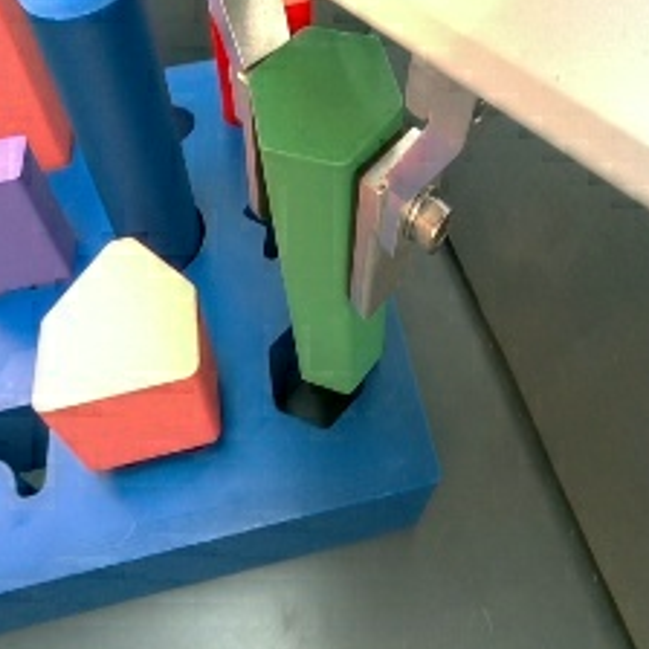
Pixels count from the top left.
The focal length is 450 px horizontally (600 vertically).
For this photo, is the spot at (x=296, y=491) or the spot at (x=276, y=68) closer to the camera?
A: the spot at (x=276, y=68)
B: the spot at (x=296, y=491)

A: the spot at (x=276, y=68)

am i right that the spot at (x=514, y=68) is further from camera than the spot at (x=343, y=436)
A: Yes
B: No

B: No

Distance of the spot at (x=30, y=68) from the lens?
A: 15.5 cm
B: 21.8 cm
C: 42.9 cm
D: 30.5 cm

B: 21.8 cm

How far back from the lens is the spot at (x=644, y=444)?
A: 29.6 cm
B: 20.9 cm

B: 20.9 cm

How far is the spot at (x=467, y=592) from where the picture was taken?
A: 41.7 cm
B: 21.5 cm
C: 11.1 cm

B: 21.5 cm

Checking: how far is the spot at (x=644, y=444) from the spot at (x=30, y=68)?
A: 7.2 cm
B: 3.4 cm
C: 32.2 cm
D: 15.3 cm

C: 32.2 cm

